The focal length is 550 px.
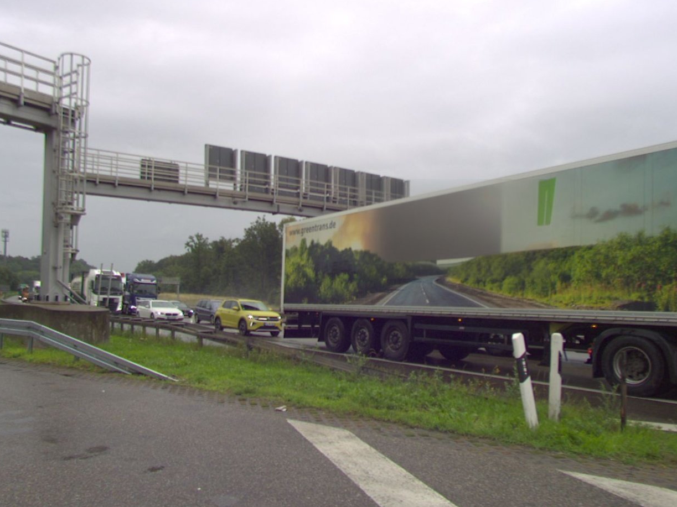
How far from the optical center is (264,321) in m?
23.4

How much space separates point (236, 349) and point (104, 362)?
3.63 metres

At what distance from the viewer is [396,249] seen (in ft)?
46.0

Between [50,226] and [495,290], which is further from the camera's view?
[50,226]

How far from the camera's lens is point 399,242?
548 inches

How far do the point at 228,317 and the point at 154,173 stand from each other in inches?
272

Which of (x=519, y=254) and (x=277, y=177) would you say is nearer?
(x=519, y=254)

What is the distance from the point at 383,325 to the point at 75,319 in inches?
310

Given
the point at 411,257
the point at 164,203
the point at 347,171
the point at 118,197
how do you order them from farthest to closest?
the point at 347,171
the point at 164,203
the point at 118,197
the point at 411,257

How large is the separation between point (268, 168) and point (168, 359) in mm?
17875

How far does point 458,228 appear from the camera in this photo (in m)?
12.4

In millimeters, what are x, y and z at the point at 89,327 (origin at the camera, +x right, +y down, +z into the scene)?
(-6123, 1778, 13268)

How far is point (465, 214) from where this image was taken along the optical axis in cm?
1233

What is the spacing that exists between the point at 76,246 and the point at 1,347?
30.4ft

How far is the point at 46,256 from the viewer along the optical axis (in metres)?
14.6

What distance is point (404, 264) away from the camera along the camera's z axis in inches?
539

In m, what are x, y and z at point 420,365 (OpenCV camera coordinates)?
(1.95, 2.59, 13.15)

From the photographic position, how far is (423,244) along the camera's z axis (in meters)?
13.3

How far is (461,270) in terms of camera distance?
1225cm

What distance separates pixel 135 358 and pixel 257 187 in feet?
52.7

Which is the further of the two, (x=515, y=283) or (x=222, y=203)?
(x=222, y=203)

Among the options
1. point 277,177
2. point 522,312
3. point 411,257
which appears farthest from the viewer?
point 277,177

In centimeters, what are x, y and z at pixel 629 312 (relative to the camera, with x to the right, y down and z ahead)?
(478, 95, 934)
